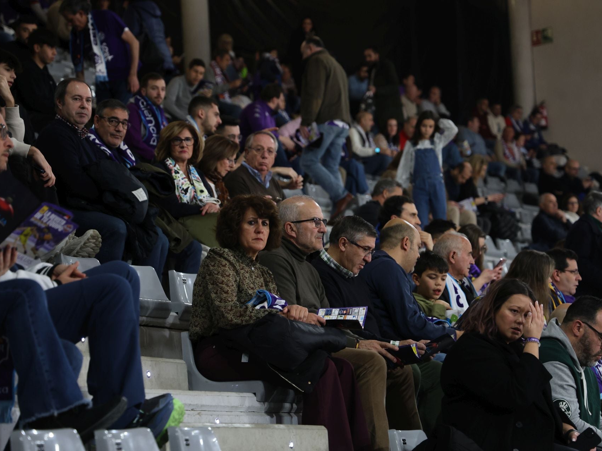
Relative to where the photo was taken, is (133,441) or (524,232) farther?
(524,232)

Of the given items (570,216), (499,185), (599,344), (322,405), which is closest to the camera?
(322,405)

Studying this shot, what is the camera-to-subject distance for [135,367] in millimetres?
4397

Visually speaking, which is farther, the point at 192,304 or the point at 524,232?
the point at 524,232

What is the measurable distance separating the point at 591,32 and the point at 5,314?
2402 cm

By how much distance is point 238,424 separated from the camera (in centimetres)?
534

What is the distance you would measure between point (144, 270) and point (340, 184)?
21.9ft

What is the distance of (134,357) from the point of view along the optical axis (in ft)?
14.5

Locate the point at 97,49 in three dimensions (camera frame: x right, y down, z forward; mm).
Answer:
(-1482, -1281, 12439)

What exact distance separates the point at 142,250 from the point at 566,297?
357 cm

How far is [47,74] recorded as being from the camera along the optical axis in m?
10.8

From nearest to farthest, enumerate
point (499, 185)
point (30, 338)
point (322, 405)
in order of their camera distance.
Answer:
1. point (30, 338)
2. point (322, 405)
3. point (499, 185)

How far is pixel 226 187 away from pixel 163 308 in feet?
8.73

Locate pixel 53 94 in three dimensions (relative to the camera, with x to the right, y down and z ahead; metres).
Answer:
(-1.53, -0.81, 10.57)

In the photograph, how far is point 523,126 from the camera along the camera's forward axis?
25.0m

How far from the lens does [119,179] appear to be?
7.25m

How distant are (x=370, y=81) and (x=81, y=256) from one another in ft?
45.6

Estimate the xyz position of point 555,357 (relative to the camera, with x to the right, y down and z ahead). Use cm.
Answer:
(102, 53, 683)

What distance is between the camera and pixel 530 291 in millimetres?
6265

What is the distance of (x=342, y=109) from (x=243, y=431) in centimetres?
873

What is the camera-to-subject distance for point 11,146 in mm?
5252

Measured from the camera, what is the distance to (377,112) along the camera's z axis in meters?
19.8

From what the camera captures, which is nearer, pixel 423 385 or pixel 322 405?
pixel 322 405
